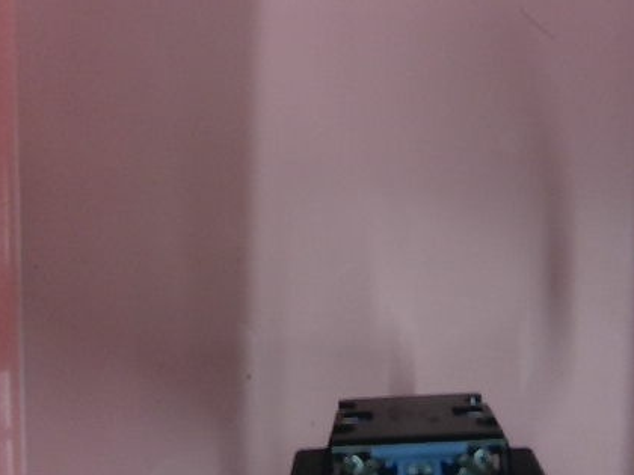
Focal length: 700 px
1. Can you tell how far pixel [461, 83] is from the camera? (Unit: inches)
6.7 in
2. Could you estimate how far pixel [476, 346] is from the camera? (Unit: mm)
175 mm
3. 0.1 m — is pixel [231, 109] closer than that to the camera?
no
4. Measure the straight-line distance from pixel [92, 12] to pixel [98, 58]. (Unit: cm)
1.1 cm
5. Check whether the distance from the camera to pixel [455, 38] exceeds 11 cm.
yes
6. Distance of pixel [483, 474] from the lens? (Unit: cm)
12.5 cm
